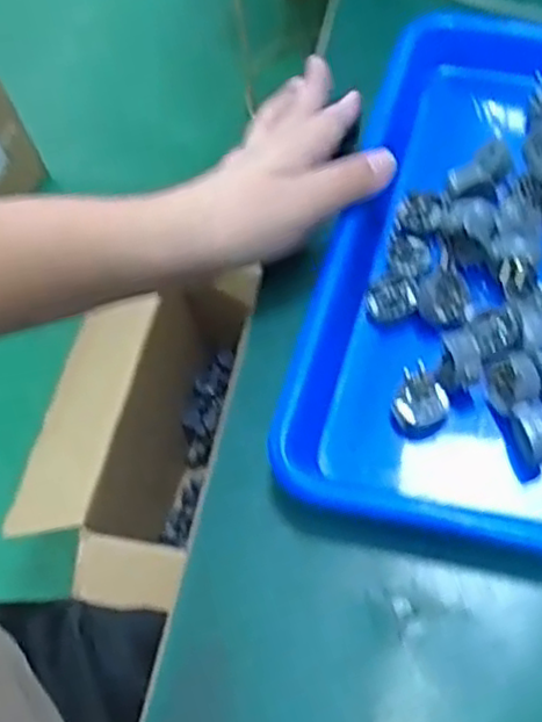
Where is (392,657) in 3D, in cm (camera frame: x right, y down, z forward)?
(5.7, 14.0, 35.1)

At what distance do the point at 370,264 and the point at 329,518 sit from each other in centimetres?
14.3

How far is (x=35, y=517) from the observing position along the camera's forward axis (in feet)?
3.636

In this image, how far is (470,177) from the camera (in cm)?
44.3

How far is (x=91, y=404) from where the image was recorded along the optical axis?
1.087m

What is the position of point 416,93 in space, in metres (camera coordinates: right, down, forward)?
(0.098, -0.174, 0.527)

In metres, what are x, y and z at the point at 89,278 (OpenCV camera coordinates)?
(-0.094, -0.042, 0.443)

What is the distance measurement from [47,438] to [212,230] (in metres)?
0.753

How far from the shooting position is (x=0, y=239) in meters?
0.423

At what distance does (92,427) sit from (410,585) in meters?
0.795

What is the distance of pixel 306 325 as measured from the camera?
39.9 centimetres

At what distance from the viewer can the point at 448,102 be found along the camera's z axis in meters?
0.527

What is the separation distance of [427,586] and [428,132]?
31.6cm

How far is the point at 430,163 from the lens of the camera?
1.766 ft

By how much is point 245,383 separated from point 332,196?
0.112m

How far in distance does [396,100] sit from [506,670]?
1.209 ft

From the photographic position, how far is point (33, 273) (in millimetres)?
439

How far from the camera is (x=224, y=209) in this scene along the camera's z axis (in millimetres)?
421
